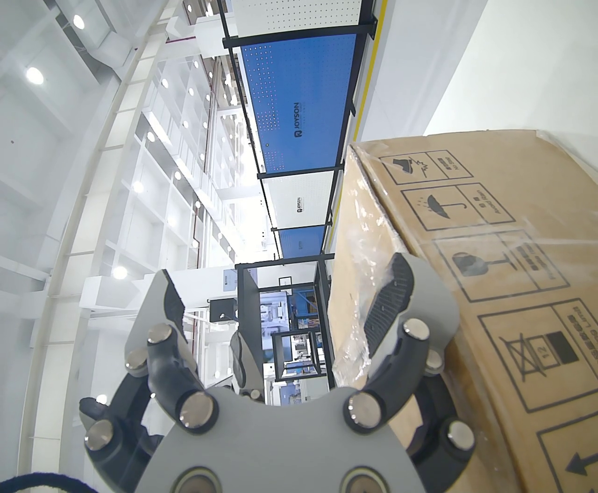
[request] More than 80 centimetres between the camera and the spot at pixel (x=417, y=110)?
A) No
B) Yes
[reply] B
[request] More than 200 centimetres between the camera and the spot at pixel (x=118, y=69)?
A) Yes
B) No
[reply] A
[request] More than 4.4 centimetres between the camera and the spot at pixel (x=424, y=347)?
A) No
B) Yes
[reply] B
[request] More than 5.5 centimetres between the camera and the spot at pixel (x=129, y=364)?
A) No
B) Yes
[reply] B
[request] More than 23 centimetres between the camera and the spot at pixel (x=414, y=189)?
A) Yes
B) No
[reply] B
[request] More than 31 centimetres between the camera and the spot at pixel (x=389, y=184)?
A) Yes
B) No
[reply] B
